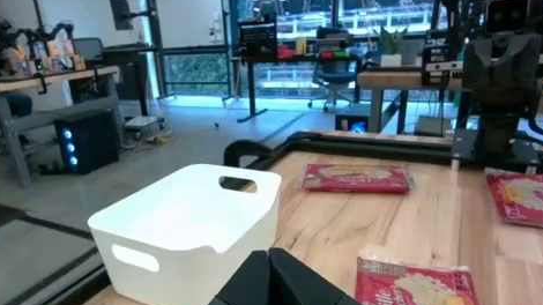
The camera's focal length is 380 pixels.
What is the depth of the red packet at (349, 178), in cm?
60.8
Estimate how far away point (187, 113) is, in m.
5.168
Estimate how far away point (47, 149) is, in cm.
367.3
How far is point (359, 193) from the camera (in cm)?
58.9
